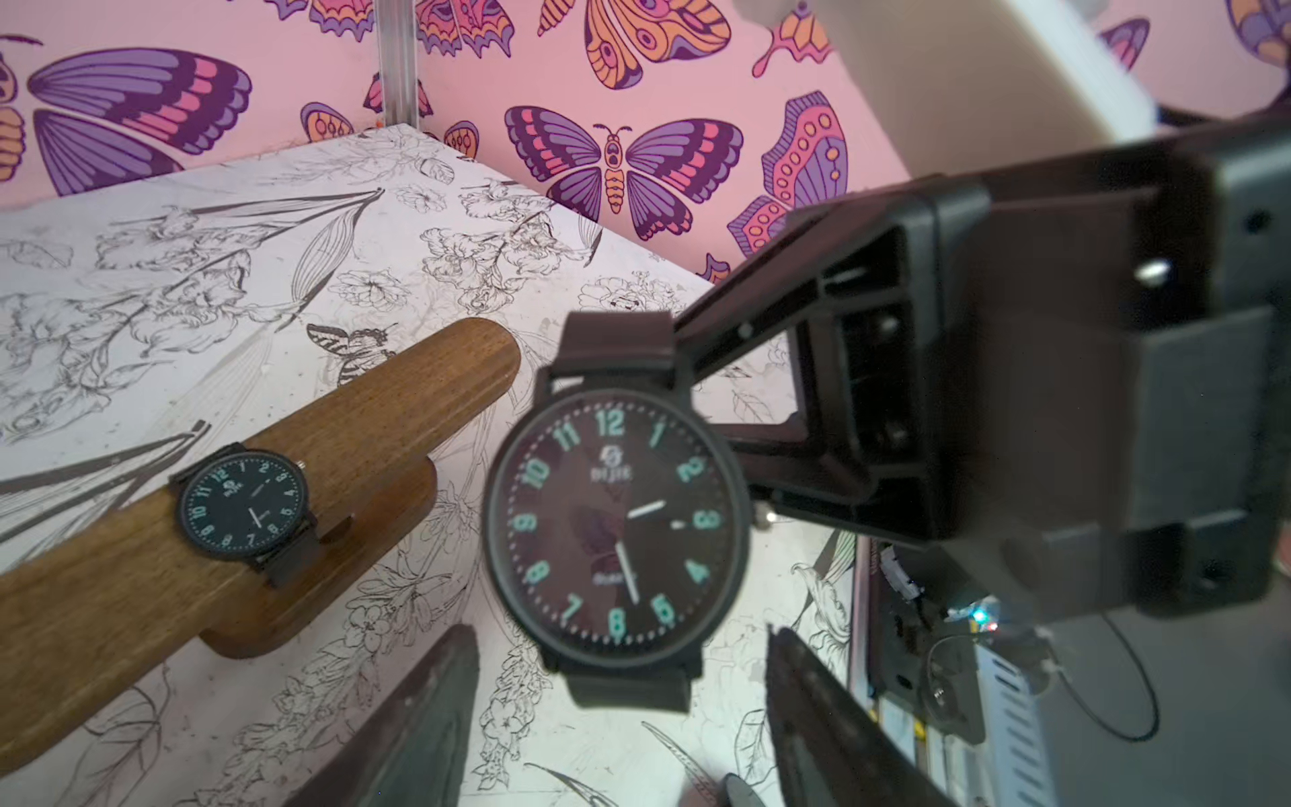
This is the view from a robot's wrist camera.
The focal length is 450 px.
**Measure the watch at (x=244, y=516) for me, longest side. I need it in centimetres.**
5.6 centimetres

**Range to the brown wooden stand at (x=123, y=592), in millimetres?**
153 millimetres

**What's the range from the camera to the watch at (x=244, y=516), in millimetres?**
175 millimetres

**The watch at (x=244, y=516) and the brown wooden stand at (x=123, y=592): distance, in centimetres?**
3.7 centimetres

